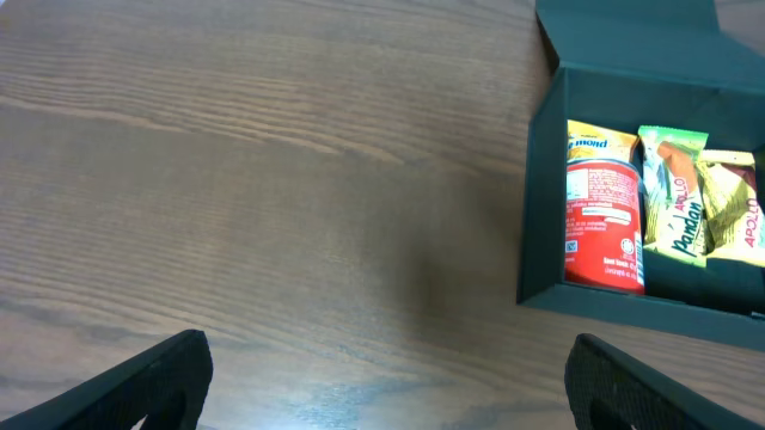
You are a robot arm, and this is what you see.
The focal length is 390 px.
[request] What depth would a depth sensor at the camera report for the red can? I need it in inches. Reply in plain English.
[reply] Roughly 10.2 inches.
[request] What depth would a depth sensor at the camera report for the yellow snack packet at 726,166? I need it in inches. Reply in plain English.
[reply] Roughly 12.8 inches.
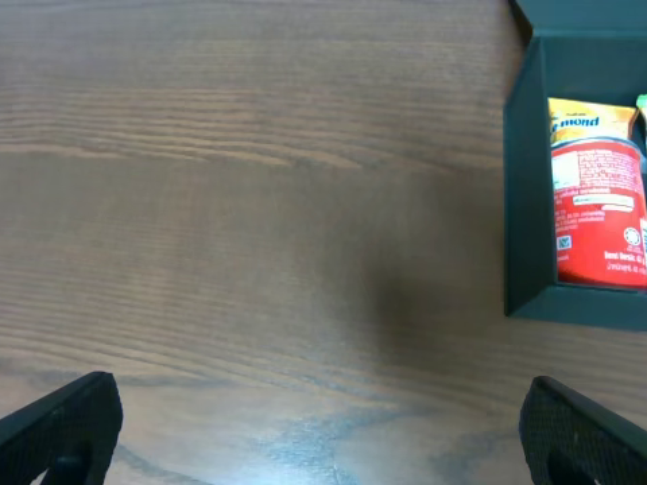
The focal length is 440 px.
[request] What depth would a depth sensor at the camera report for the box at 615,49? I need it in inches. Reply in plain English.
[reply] Roughly 11.7 inches.
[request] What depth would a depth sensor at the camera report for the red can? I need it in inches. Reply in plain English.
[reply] Roughly 10.1 inches.
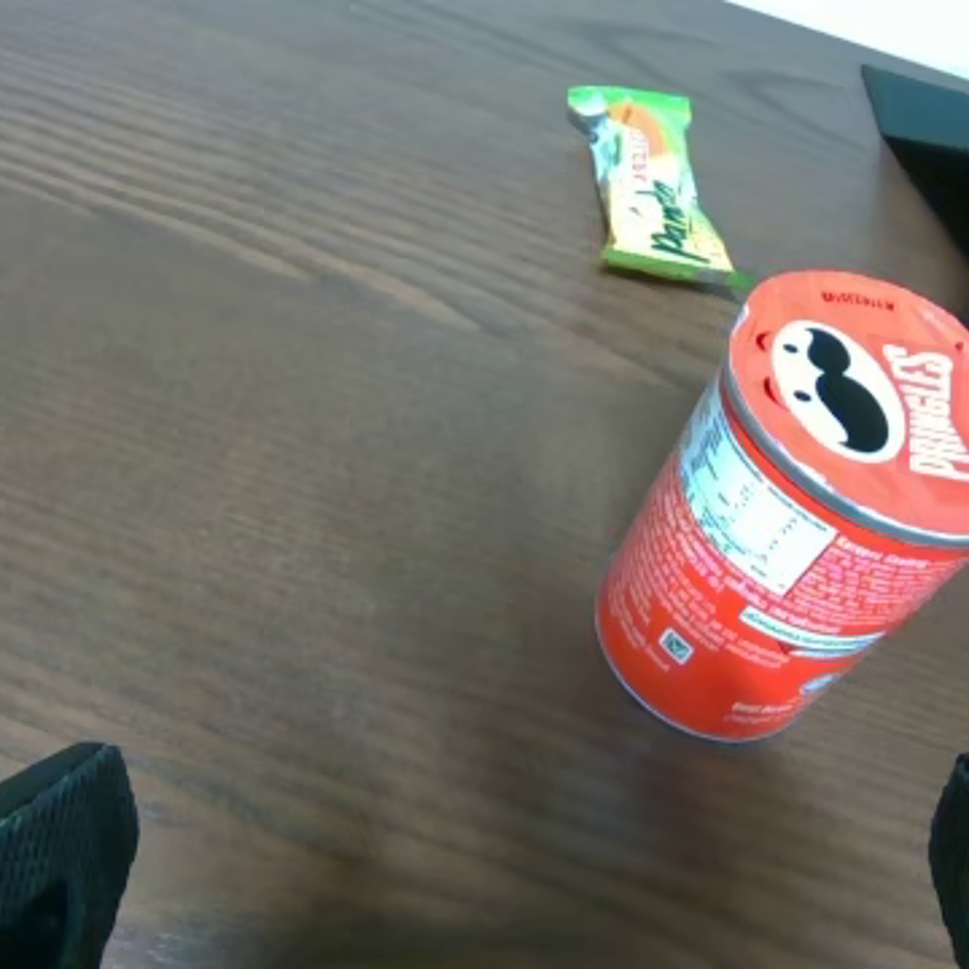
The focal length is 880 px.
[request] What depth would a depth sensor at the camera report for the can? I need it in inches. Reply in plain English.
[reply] Roughly 6.5 inches.
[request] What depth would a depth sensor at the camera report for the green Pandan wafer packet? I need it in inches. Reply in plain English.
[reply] Roughly 12.9 inches.
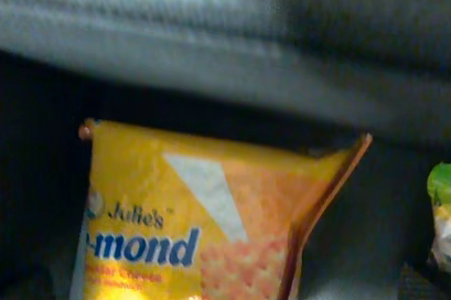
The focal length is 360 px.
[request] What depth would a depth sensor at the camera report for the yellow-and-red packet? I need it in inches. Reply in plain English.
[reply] Roughly 3.3 inches.
